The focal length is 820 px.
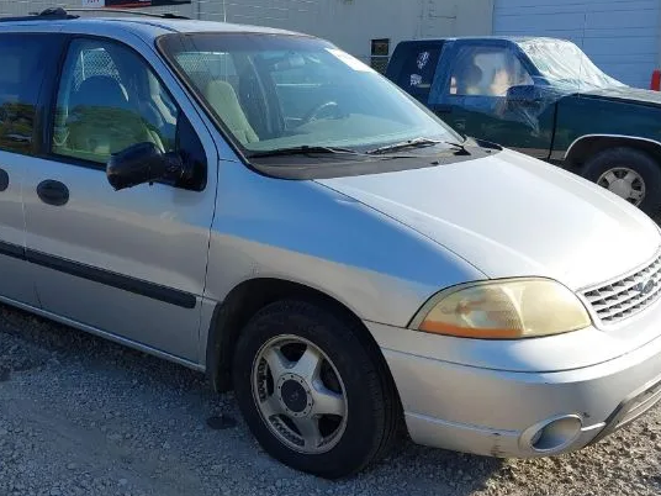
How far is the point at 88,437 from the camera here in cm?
359

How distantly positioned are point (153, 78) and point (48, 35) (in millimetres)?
857

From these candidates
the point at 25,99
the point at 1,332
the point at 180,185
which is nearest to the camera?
the point at 180,185

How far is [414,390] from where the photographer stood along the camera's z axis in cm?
294

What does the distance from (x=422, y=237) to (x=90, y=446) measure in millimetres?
1739

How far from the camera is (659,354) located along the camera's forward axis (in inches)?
123

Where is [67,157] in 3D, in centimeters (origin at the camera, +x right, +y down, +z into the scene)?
(-129, -44, 390)

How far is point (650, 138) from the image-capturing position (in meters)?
8.29

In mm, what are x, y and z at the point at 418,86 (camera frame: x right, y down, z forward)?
(985, -1815, 9307)

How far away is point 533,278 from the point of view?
9.49ft

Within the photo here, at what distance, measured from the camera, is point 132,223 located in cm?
360

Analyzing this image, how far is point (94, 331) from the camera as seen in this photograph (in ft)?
13.1

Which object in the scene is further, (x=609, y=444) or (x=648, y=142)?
(x=648, y=142)

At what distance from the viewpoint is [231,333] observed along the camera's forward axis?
3461mm

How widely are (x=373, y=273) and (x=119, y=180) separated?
3.69 feet

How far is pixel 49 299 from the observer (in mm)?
4132

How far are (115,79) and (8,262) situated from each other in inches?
47.7

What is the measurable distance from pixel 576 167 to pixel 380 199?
6.13 m

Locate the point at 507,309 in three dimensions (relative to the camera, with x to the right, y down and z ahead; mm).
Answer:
(594, 206, 2828)

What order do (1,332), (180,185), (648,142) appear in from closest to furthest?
(180,185), (1,332), (648,142)

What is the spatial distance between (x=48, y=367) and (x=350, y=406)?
81.0 inches

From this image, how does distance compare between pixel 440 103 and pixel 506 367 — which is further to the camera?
pixel 440 103

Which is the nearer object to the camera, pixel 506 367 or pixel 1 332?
pixel 506 367
